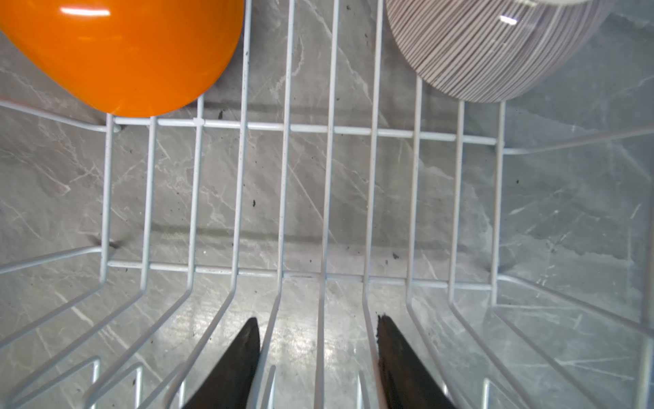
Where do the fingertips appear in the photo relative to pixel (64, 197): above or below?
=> below
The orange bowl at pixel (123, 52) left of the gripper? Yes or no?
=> yes
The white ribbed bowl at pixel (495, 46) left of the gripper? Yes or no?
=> no
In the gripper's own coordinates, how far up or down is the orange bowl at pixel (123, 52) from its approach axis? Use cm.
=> 9.5 cm up
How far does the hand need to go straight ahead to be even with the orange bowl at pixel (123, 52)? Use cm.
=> approx. 5.0 cm
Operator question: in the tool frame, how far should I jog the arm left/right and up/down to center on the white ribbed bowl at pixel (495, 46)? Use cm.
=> 8.3 cm right, 9.9 cm up
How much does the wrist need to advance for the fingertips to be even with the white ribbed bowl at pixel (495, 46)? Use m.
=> approx. 0.061 m
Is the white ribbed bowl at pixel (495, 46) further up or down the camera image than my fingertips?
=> up
